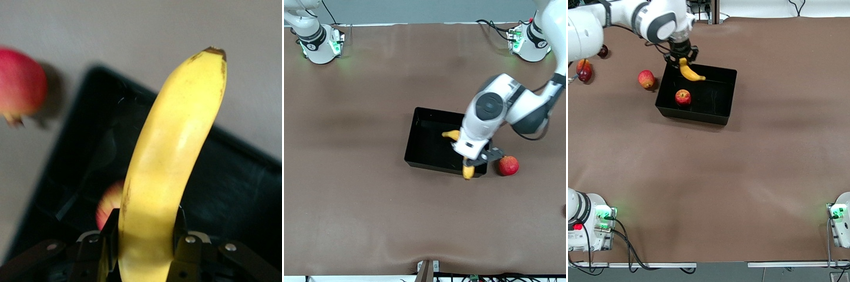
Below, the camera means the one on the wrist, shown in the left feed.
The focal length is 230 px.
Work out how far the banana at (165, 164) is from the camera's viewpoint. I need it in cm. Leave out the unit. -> 11.6
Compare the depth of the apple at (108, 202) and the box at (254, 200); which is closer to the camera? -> apple
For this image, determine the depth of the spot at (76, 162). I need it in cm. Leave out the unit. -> 31.5
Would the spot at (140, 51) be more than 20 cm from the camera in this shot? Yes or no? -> Yes
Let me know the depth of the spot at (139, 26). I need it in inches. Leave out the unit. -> 11.2
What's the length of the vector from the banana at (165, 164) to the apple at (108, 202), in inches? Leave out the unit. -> 6.6
